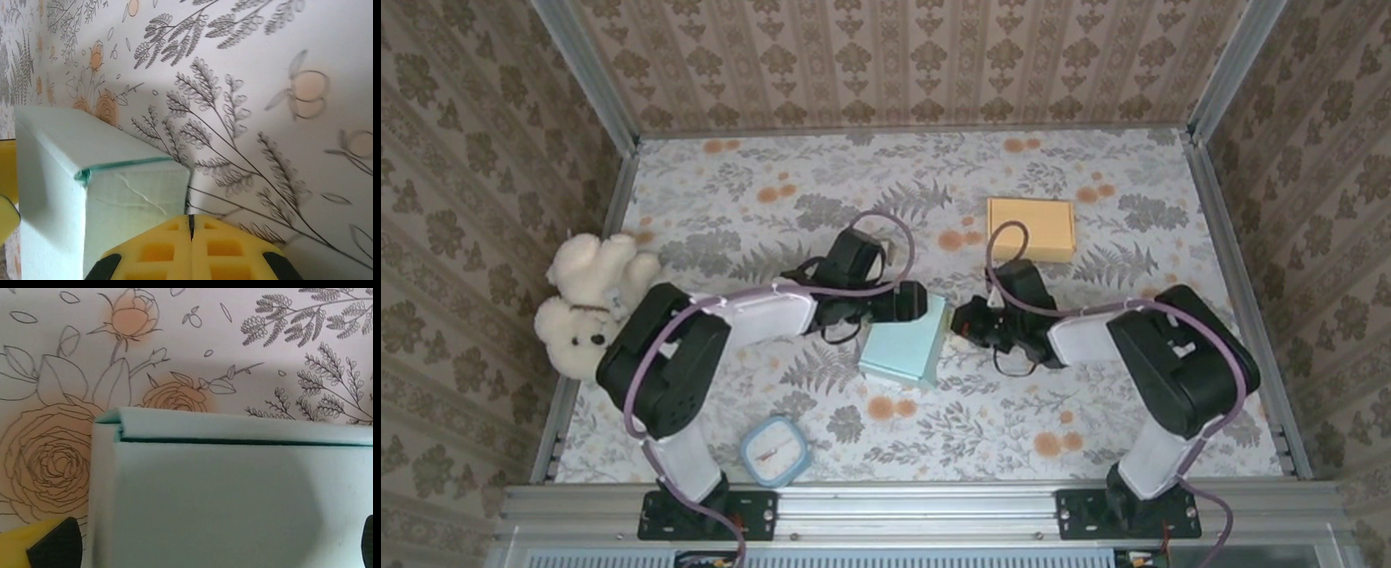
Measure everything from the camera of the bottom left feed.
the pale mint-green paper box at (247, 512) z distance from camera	4 inches
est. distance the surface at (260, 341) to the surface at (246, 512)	3 inches
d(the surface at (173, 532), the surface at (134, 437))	1 inch
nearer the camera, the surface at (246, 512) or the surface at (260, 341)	the surface at (246, 512)
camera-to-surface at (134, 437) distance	3 inches
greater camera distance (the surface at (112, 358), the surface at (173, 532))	the surface at (112, 358)
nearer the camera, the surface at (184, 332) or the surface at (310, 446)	the surface at (310, 446)
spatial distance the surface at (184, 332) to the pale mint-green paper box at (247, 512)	3 inches
